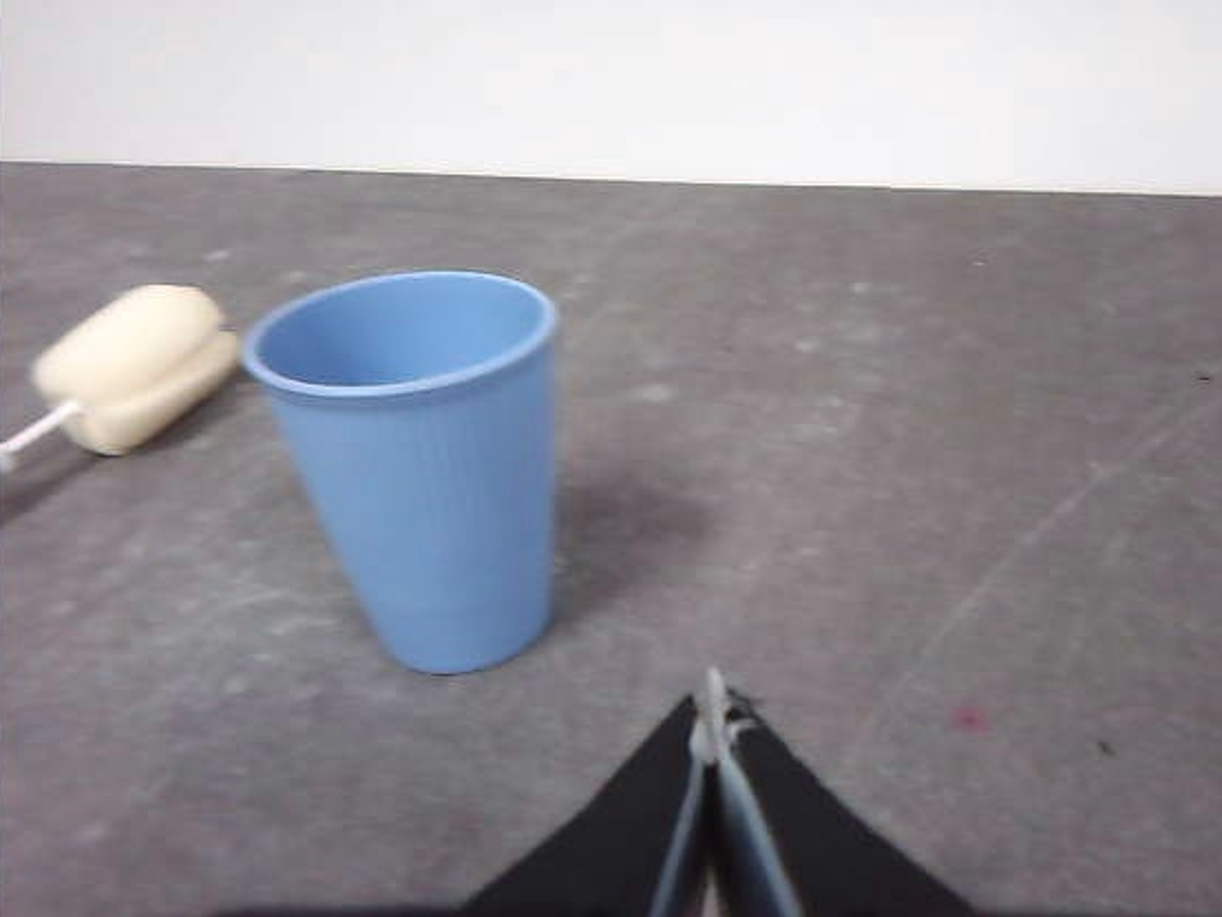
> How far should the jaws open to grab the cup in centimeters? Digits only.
7.1
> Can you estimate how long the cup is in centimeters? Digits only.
11.9
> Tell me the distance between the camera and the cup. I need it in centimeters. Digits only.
25.6
